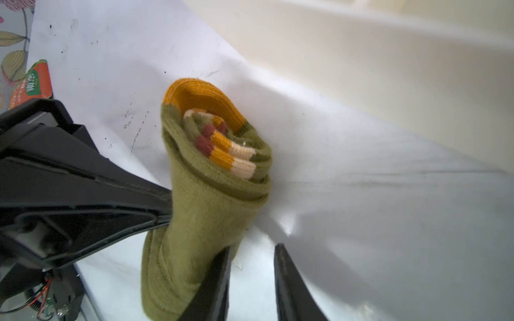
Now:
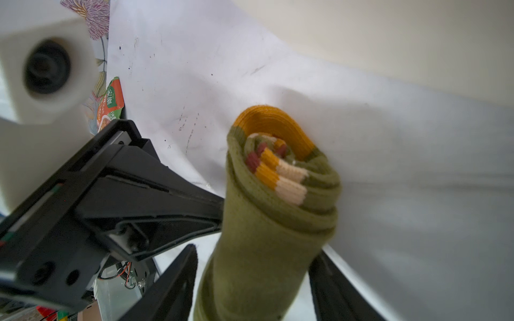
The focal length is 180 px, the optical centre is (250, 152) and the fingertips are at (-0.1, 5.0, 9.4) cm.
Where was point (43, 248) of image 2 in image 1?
out of view
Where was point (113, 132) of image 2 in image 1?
[30, 113]
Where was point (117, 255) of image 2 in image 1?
[26, 261]
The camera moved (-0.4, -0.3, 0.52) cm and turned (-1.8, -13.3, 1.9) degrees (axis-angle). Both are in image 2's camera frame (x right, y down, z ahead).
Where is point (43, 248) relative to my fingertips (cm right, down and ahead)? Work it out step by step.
Same point in image 1: out of view, so can't triangulate
Depth ≈ 7.6 cm
Right of the camera ≈ -8.7 cm
Down from the camera ≈ 3.8 cm
Offset = (right, down, depth) - fingertips = (-8.7, 3.8, 7.6) - (-0.1, 5.0, 9.4) = (-8.6, -1.2, -1.8) cm
Would closing now pinch that exact spot? no
